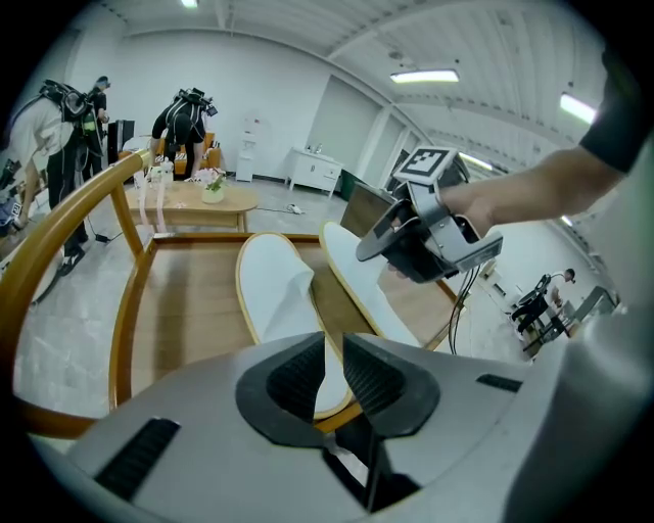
For this image, is the camera closer to the round table at (234, 198) or not, when compared with point (379, 183)? Return a boolean. Answer: True
What is the distance between the camera and point (244, 284), in inches? Answer: 7.4 in
For this image, is point (391, 135) less than 66 in away from the camera? Return a boolean. Answer: False
